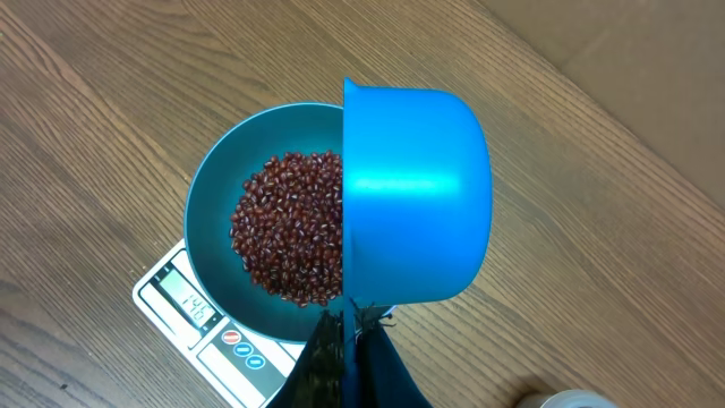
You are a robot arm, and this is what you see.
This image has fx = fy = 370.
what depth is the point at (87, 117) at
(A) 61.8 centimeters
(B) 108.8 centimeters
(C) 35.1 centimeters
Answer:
C
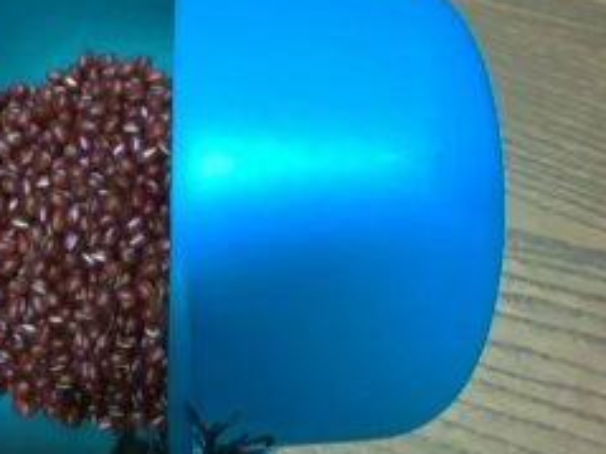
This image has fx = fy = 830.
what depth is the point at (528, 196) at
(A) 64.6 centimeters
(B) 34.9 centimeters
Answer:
B
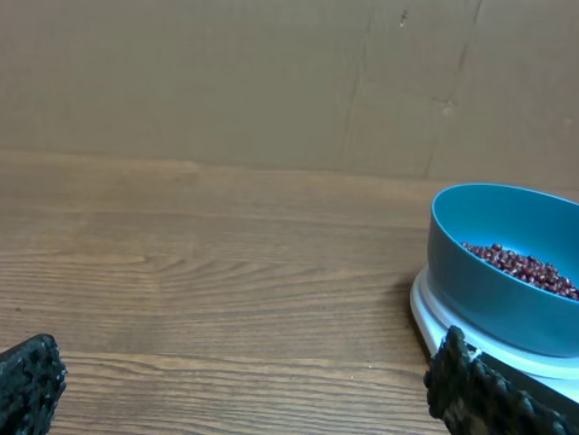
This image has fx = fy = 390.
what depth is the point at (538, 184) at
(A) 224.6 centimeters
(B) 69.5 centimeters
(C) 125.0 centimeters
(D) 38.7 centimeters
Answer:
B
